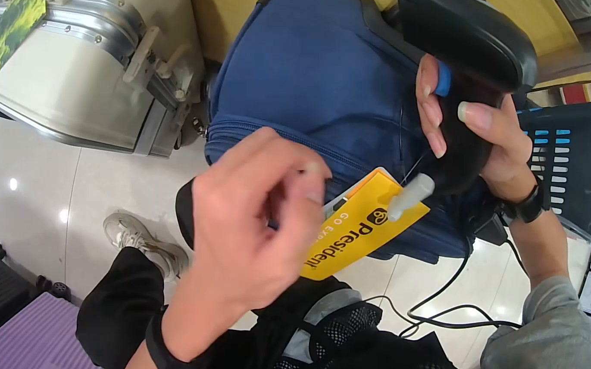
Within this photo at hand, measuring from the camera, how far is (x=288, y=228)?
13.0 cm

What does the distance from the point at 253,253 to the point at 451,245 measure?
21.9 cm

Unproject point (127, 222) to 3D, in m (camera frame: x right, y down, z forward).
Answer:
(-0.454, 0.102, 0.607)

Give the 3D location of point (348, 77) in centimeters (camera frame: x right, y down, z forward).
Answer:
(3.8, -7.9, 18.1)

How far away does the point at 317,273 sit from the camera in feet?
0.92

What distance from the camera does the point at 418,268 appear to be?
2.721 feet

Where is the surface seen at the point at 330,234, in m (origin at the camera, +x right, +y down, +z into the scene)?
(0.031, 0.044, 0.231)

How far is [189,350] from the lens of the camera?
0.15 m

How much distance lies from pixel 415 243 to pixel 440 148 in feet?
0.40

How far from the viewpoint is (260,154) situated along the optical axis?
0.462 feet

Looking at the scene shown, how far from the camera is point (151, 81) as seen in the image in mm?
313

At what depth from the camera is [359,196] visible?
0.658 ft

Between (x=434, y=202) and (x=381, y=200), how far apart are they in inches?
2.90

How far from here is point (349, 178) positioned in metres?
0.21

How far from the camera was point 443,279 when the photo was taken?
2.687 ft
